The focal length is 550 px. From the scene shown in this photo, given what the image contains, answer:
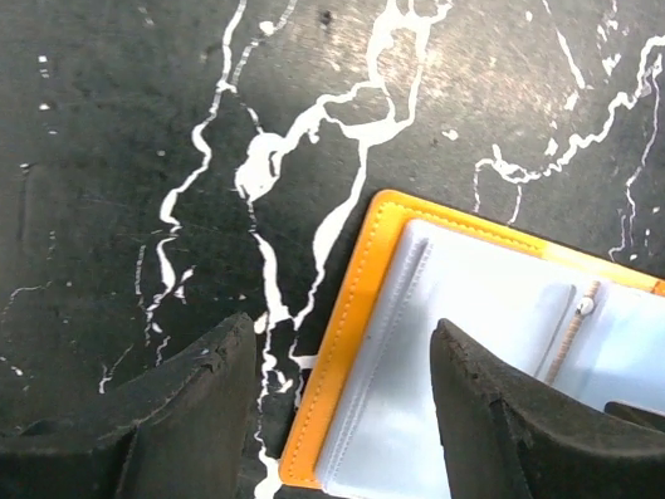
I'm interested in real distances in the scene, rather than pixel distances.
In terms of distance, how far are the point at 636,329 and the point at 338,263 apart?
0.328 feet

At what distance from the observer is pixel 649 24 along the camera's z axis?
0.522ft

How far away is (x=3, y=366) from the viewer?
0.556ft

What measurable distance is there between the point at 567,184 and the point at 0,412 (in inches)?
7.65

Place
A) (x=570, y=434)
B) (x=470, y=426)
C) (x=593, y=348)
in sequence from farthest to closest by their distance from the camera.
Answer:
(x=593, y=348) > (x=470, y=426) > (x=570, y=434)

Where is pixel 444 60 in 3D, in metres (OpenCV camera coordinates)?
(0.032, -0.054, 0.157)

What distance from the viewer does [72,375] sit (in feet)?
0.565

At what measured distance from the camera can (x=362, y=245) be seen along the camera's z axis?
0.541 feet

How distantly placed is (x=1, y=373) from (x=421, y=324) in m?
0.132

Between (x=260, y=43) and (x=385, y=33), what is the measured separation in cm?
3.5

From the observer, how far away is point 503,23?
0.512 feet

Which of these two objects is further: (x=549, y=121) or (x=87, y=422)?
(x=549, y=121)

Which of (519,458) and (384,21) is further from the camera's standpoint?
(384,21)

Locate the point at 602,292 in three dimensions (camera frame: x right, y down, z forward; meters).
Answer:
(0.086, 0.014, 0.170)

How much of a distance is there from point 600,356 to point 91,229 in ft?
0.539

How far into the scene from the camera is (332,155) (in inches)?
6.36

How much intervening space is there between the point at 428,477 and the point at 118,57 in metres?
0.159

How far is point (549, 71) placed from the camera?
0.160 meters

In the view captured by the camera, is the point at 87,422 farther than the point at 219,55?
No

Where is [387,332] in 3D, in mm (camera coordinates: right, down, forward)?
(17, 26, 168)

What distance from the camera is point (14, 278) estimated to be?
0.163 m

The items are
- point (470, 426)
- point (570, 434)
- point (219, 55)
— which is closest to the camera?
point (570, 434)

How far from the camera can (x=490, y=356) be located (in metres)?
0.112
